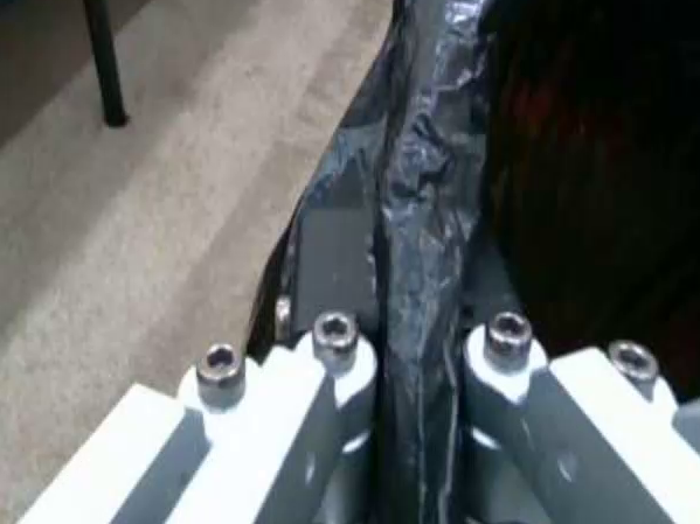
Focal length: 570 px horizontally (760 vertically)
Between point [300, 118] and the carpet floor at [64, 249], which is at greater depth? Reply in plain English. Point [300, 118] is the farther one.
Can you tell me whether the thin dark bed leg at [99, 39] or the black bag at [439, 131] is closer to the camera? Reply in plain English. The black bag is closer.
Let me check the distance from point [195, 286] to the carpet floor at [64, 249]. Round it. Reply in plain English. They're about 14 cm apart.
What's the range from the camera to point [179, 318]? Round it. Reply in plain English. 55 cm or so.
